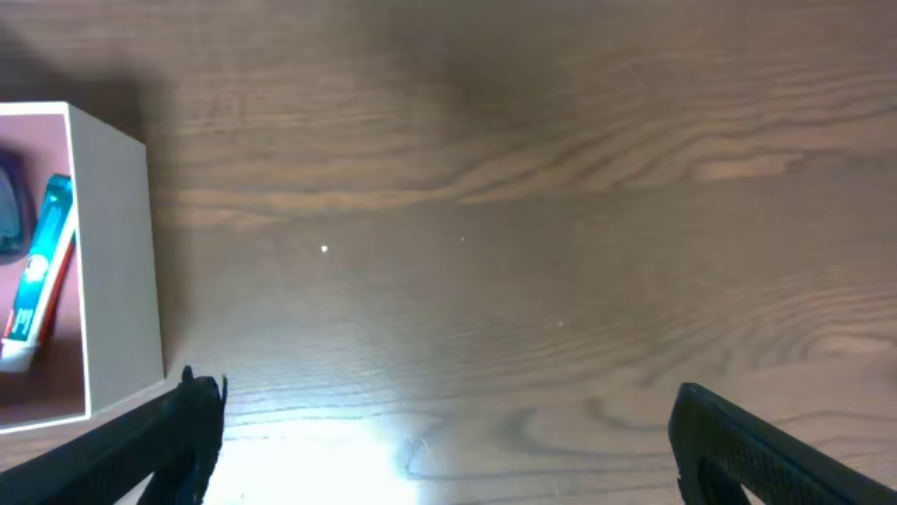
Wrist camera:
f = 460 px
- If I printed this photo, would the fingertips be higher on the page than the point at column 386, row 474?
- yes
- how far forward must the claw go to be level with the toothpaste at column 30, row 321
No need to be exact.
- 20 cm
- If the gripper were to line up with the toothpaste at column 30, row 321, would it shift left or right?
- left
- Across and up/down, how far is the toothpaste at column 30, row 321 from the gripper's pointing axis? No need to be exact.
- 30 cm left, then 11 cm down
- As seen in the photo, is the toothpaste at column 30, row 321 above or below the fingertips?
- above
